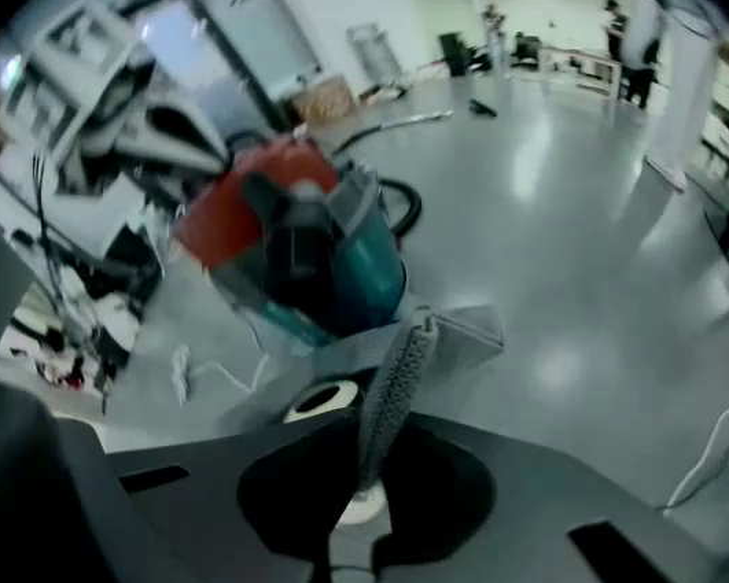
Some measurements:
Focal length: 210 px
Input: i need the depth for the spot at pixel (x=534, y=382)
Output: Roughly 31.2cm.
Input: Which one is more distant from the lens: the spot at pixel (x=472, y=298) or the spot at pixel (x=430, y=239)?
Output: The spot at pixel (x=430, y=239) is the farther one.
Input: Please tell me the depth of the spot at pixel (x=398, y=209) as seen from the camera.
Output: Its depth is about 73.3cm.
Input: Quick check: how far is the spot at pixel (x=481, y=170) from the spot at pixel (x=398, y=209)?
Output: ~36.8cm
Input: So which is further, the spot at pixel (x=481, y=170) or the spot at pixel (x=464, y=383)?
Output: Farther: the spot at pixel (x=481, y=170)
